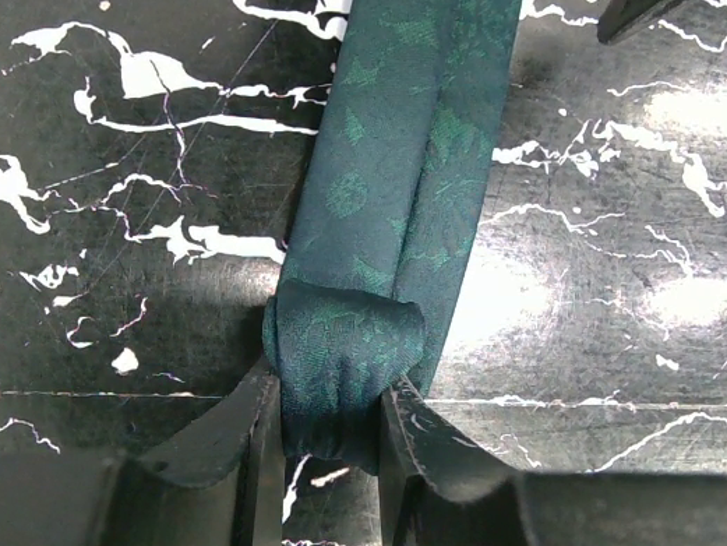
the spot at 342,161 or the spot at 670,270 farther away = spot at 670,270
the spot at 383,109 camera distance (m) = 0.157
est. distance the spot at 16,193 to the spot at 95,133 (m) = 0.026
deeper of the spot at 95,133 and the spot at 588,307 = spot at 588,307
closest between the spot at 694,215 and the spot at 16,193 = spot at 16,193
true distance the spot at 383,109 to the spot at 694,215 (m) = 0.112
